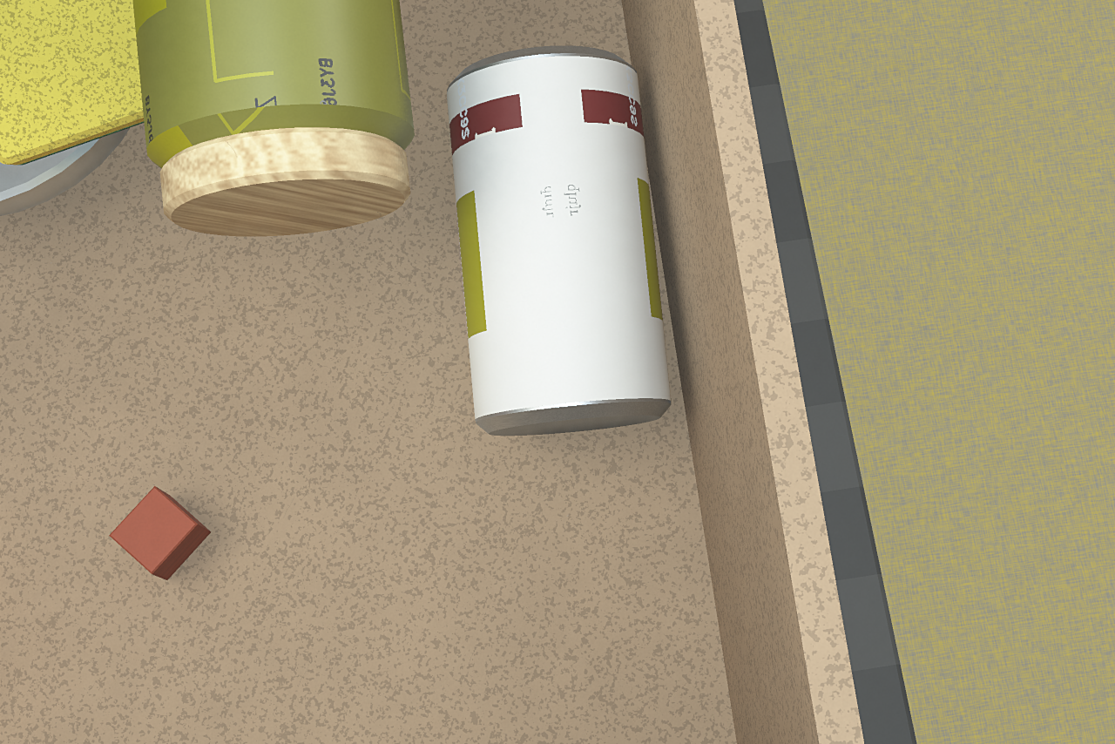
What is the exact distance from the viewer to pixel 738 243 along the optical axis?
0.366 metres

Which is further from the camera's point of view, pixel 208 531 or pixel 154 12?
pixel 208 531

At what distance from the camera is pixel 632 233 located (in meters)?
0.477

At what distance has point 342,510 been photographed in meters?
0.518

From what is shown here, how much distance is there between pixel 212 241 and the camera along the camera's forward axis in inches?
21.38

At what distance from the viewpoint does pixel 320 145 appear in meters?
0.410

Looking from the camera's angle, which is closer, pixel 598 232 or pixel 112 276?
pixel 598 232

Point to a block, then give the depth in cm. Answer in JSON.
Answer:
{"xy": [159, 533], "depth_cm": 49.6}

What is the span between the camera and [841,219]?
1.479 m

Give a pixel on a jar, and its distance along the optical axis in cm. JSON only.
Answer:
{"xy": [275, 112], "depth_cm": 40.6}

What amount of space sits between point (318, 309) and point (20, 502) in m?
0.125

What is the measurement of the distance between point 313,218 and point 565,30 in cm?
15.7

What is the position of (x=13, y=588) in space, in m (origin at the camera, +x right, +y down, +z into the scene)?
(-0.190, 0.076, 0.512)

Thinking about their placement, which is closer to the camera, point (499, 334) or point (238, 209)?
point (238, 209)

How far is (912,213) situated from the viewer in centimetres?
148.0

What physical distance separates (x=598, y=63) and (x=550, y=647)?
198 mm

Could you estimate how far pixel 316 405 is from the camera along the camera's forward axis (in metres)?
0.528

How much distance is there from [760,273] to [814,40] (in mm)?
1226

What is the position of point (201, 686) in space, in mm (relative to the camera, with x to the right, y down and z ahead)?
(-122, 108, 504)
